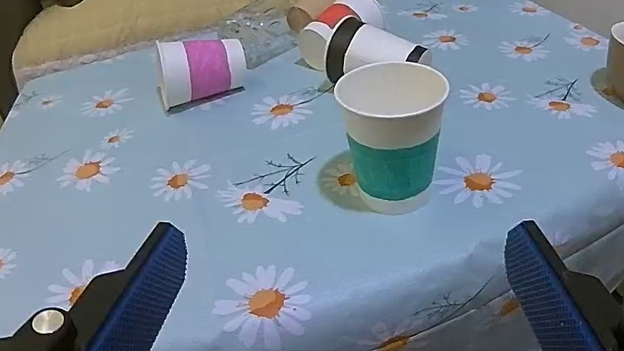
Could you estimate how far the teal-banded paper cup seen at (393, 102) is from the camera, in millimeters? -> 317mm.
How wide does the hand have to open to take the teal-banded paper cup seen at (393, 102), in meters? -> Looks like 0.061m.
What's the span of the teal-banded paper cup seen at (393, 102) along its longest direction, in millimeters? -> Maybe 106mm.
